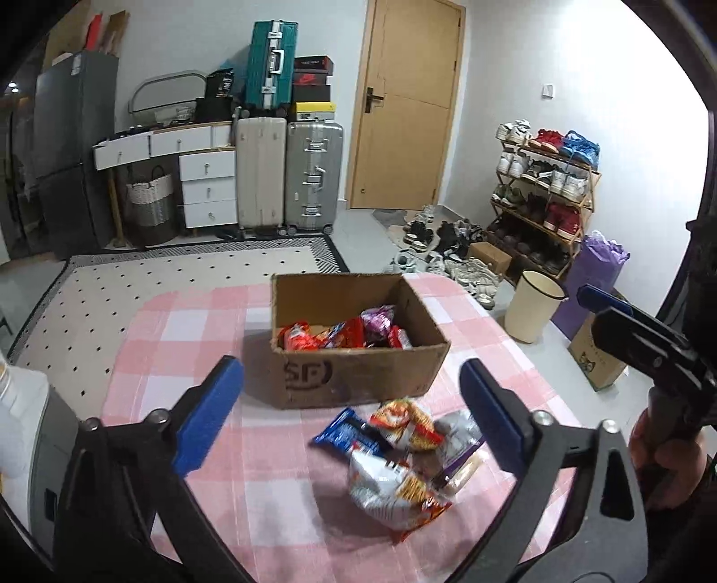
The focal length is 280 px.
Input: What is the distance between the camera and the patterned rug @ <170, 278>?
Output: roughly 120.2 cm
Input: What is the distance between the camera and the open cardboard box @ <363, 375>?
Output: roughly 28.1 cm
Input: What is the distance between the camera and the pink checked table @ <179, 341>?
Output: roughly 36.5 cm
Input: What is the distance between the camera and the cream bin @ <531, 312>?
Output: roughly 108.5 cm
